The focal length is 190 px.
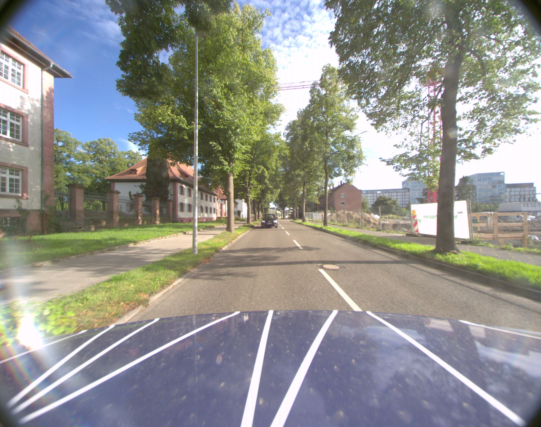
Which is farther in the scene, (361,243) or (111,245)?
(361,243)

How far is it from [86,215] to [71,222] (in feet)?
16.9

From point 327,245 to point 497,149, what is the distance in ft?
23.8

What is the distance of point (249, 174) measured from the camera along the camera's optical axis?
26.3 metres

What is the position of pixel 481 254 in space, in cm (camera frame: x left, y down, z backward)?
(-768, 141, -694)

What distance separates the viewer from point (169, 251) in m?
8.31

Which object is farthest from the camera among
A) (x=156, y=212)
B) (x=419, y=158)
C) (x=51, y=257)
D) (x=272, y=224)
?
(x=156, y=212)

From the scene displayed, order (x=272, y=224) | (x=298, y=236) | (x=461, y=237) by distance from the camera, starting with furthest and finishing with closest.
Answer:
1. (x=272, y=224)
2. (x=298, y=236)
3. (x=461, y=237)

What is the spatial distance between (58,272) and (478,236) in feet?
54.4

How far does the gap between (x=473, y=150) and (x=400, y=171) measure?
2.34 m

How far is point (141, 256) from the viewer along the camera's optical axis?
23.9ft

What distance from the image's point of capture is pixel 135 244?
9.01 m

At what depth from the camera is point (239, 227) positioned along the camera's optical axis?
2119 cm

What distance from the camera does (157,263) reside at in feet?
20.6

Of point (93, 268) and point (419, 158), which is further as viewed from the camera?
point (419, 158)

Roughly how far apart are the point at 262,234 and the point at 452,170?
11.9 metres

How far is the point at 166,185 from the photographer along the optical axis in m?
27.4

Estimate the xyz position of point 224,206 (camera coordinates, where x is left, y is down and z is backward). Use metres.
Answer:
(15.39, -2.99, -61.73)

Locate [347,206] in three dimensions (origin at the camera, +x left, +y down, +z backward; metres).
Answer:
(-26.08, -3.20, -65.46)

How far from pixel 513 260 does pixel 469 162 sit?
3513 millimetres

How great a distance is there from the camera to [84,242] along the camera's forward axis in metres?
9.05

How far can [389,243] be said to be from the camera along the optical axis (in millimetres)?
9080

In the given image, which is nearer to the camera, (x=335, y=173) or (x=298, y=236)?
(x=298, y=236)
